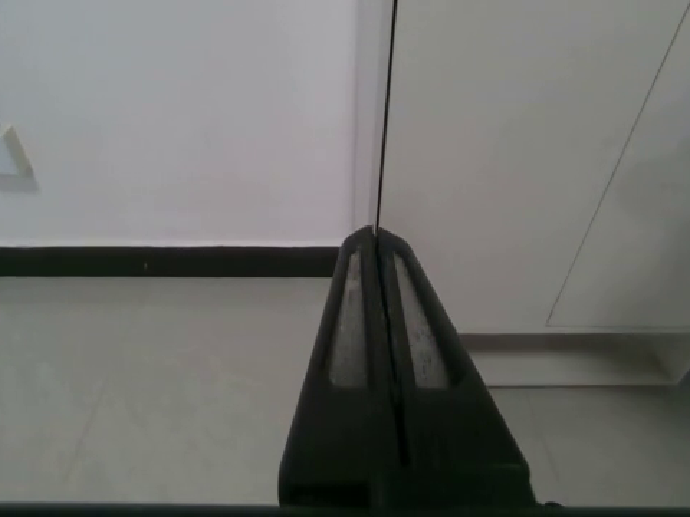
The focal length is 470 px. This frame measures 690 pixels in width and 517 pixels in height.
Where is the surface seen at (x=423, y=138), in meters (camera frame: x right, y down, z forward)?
(0.078, -0.122, 0.476)

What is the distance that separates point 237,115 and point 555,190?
47.4 centimetres

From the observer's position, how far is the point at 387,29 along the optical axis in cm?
40.9

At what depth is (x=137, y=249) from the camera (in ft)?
2.792

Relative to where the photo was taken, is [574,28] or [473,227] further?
[473,227]

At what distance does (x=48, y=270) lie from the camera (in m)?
0.863

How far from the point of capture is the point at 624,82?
1.473 feet

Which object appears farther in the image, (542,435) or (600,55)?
(542,435)

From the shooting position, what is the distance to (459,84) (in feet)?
1.456

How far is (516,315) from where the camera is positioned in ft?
2.125

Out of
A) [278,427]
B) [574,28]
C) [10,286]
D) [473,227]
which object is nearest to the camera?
[574,28]

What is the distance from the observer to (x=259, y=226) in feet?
2.782

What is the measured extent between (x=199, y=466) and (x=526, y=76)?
636mm

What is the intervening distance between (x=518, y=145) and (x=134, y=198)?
2.067ft

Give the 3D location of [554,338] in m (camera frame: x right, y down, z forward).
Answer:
(0.364, 0.139, 0.817)

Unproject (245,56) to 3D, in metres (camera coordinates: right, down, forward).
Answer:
(-0.147, -0.295, 0.677)

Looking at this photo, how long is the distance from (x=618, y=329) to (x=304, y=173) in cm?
54.0

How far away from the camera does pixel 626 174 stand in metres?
0.507

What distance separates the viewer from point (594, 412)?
2.476 feet

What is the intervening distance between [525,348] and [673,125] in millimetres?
436

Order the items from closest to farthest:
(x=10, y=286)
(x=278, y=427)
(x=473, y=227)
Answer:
(x=473, y=227), (x=278, y=427), (x=10, y=286)

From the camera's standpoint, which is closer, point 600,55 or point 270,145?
point 600,55

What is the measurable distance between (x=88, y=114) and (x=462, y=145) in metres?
0.577
